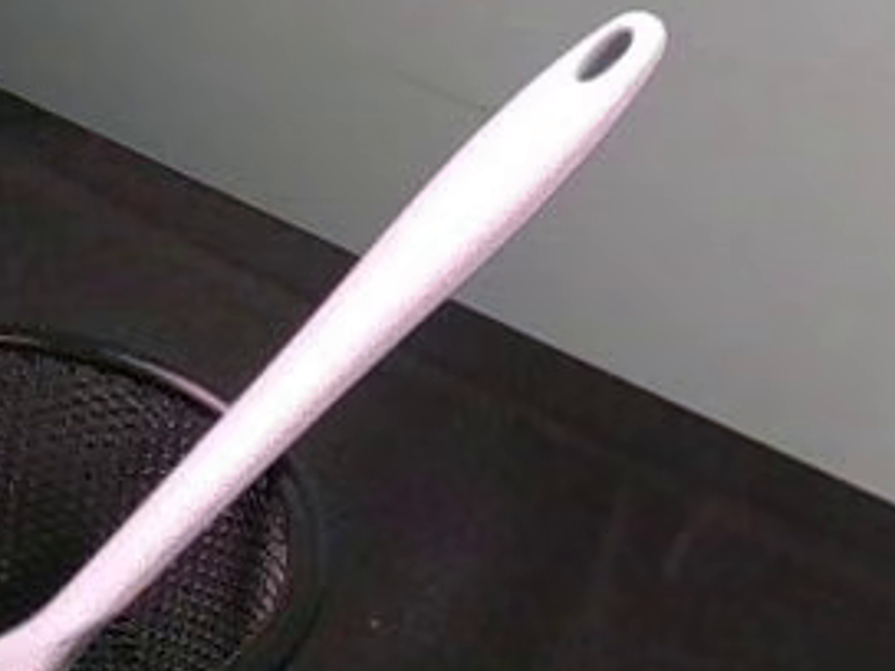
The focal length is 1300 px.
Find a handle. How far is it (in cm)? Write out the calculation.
Location: (524, 152)
Opposite edges: (22, 656), (658, 21)
Size in the image = √((658 − 22)² + (656 − 21)²) = 899 px
Real size ≈ 13.7 cm
Distance from the camera = focal length × real size / size in the image = 1300 × 13.7 / 899 = 19.8 cm
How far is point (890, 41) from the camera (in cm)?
68.9
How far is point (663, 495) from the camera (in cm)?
39.4
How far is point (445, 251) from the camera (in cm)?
19.3
